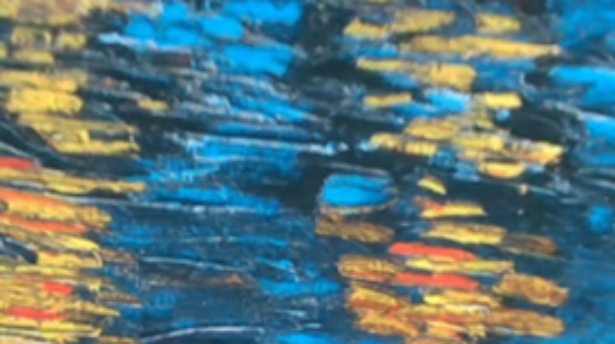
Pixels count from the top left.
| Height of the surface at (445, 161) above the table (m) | 0.000 |
